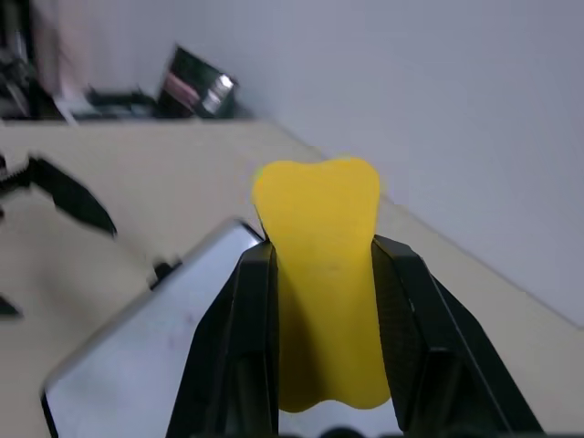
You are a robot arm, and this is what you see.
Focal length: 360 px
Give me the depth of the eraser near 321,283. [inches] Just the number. 3.6
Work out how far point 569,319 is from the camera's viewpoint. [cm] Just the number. 52.6
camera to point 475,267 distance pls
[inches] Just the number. 22.9
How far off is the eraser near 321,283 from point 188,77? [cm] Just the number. 93.0
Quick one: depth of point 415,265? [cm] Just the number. 7.6
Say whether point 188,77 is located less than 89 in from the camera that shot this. yes
